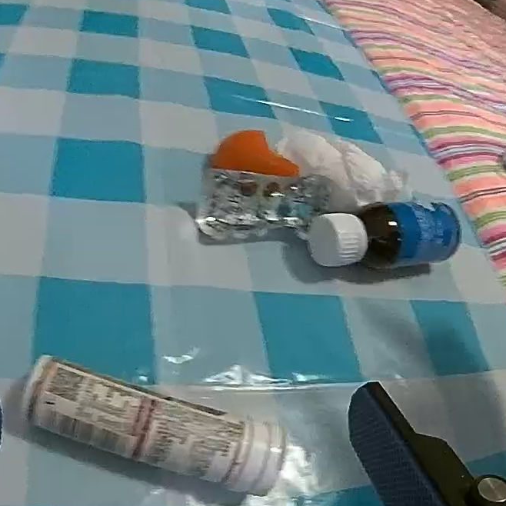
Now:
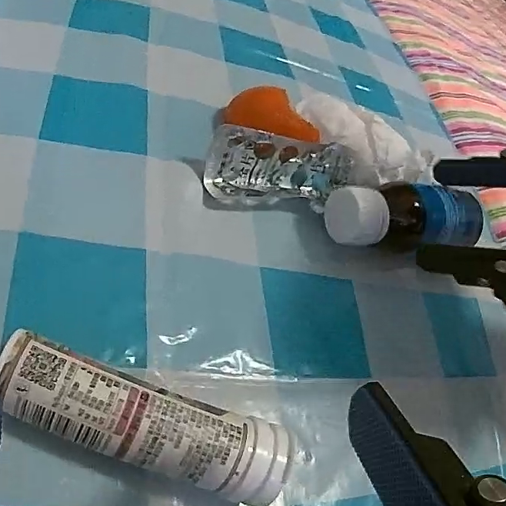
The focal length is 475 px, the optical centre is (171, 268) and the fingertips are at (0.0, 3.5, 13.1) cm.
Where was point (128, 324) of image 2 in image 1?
[139, 349]
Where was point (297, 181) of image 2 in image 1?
[282, 213]
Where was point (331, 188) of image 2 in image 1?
[313, 216]
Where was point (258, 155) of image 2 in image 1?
[244, 194]
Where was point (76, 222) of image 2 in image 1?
[87, 265]
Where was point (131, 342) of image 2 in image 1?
[142, 364]
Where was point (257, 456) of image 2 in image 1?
[254, 448]
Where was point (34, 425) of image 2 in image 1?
[61, 433]
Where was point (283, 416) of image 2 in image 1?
[282, 419]
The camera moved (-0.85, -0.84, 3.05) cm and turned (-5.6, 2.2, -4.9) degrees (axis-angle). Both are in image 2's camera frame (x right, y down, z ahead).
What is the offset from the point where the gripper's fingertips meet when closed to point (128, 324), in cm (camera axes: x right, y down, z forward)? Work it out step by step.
In image 1: (139, 349)
Lens distortion: small
Without the rotation = (139, 349) rotated by (5.6, -2.2, 4.9) degrees = (116, 298)
Disparity in y = 298 - 324 = -26 px
Pixels from centre = 298 - 268 = 30 px
Depth = (focal length * move down - pixels from centre * move ahead) / disparity = (475 * (-0.84) - 30 * 3.05) / (-26) = (-399 - 91.5) / (-26) = -490.5 / (-26) = 18.9 cm
Right of the camera = (x - centre x) * depth / focal length = (128 - 171) * 18.9 / 475 = -1.7 cm
Down from the camera = (y - centre y) * depth / focal length = (324 - 268) * 18.9 / 475 = 2.2 cm
From the fingertips = (right, down, depth) - fingertips = (-1.7, 2.2, 18.9) - (0.0, 3.5, 13.1) = (-1.7, -1.3, 5.8) cm
Between the fingers? no
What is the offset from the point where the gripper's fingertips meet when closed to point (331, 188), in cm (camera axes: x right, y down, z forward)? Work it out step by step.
In image 1: (313, 216)
Lens distortion: small
Without the rotation = (313, 216) rotated by (5.6, -2.2, 4.9) degrees = (301, 181)
Disparity in x = 301 - 331 = -30 px
Pixels from centre = 301 - 171 = 130 px
Depth = (focal length * move right - pixels from centre * move ahead) / disparity = (475 * (-0.85) - 130 * 3.05) / (-30) = (-403.75 - 396.5) / (-30) = -800.25 / (-30) = 26.7 cm
Right of the camera: about 9.5 cm
Down from the camera: about -4.7 cm
From the fingertips = (right, down, depth) - fingertips = (9.5, -4.7, 26.7) - (0.0, 3.5, 13.1) = (9.5, -8.2, 13.6) cm
Between the fingers? no
